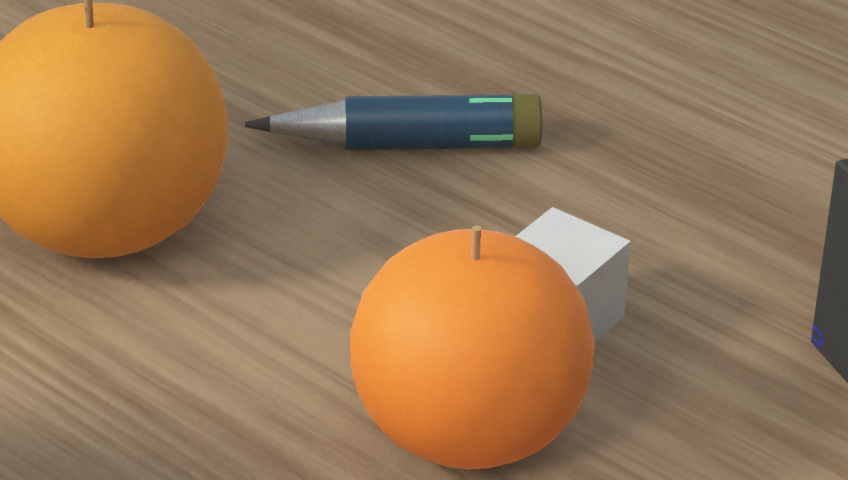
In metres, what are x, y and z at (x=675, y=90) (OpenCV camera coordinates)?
(0.089, -0.053, 0.887)

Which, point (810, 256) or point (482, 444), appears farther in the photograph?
point (810, 256)

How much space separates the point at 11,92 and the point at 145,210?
2.12 inches

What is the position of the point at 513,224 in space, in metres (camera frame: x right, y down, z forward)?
(0.029, -0.005, 0.819)

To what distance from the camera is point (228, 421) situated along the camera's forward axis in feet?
2.410

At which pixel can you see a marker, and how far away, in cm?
[416, 122], 84.1 cm

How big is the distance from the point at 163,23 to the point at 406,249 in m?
0.128

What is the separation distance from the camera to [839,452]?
729 millimetres

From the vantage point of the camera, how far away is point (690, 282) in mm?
795

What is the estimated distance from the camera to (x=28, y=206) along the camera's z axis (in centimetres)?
76.2

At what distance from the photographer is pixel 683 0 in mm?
938

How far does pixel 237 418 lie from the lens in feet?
2.414

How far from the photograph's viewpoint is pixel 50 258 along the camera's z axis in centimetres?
79.8

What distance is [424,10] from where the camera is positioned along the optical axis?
3.047 ft

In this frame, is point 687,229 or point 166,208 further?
point 687,229

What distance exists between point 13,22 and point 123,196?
0.182 m

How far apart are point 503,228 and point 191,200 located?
0.107 metres

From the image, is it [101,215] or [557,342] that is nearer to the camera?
[557,342]
